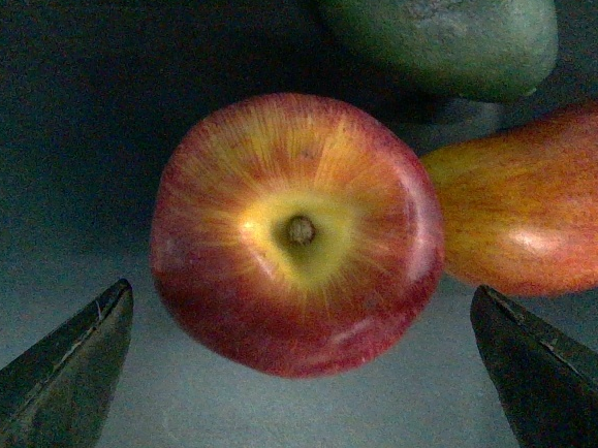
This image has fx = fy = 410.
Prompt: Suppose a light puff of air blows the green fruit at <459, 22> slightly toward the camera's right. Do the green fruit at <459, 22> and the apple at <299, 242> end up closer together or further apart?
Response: further apart

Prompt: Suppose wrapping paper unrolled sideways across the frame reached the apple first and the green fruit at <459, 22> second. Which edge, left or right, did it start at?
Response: left

